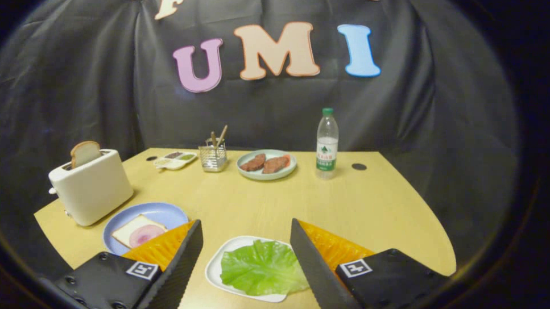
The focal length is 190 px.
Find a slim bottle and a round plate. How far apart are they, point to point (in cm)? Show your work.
Slim bottle: pixel (326, 154), depth ≈ 52.8 cm
Round plate: pixel (255, 175), depth ≈ 56.6 cm
Difference across the image ≈ 22.6 cm
Depth difference = 56.6 − 52.8 = 3.8 cm
Total distance = √(difference across the image² + depth difference²) = √(22.6² + 3.8²) = 22.9 cm
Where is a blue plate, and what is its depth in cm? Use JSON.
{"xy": [162, 212], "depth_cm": 38.8}
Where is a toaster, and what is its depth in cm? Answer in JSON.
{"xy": [101, 195], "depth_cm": 36.1}
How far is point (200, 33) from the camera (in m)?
0.776
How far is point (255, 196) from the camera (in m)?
0.488
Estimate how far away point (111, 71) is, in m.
0.735
